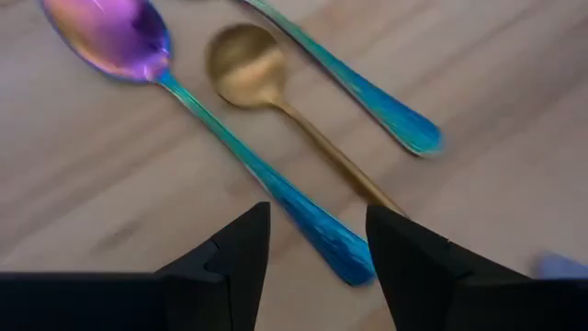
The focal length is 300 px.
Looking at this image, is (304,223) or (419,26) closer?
(304,223)

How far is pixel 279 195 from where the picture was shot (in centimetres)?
13.1

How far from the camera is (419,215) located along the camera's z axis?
135 mm

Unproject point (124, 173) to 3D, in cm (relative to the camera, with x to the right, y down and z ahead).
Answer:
(-7.5, 0.2, 13.0)

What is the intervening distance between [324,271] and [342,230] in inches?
0.74

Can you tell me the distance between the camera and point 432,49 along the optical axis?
0.525ft

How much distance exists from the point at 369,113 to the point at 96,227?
0.132m

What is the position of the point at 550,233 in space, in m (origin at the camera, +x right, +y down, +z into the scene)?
(0.120, 0.031, 0.138)

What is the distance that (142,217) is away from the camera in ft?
0.412

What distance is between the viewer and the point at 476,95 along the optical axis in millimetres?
155

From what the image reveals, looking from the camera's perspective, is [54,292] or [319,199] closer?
[54,292]

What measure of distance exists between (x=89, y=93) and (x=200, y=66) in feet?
0.172

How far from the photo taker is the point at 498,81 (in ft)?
0.518

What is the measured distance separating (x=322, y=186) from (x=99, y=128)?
0.344ft

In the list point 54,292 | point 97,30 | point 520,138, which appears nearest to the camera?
point 54,292

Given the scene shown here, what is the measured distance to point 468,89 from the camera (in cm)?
15.5

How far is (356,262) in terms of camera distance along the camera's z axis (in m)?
0.126

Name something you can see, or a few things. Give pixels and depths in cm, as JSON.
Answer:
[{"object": "gold spoon", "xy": [248, 70], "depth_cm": 13.6}]
